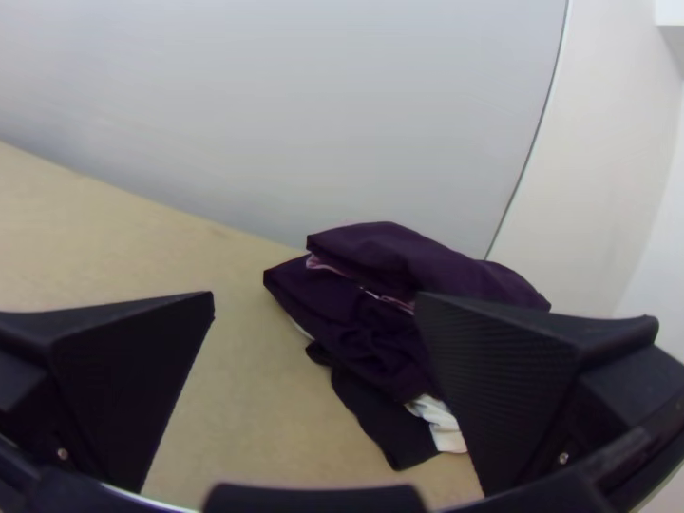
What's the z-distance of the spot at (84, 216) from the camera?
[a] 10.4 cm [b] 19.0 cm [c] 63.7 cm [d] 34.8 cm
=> [d] 34.8 cm
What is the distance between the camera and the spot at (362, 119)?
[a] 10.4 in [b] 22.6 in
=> [b] 22.6 in
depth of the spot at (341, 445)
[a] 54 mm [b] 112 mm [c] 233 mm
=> [c] 233 mm
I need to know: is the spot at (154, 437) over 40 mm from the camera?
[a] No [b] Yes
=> [b] Yes
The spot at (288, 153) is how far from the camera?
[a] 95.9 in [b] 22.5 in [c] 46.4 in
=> [b] 22.5 in
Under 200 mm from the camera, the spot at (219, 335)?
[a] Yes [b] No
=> [b] No
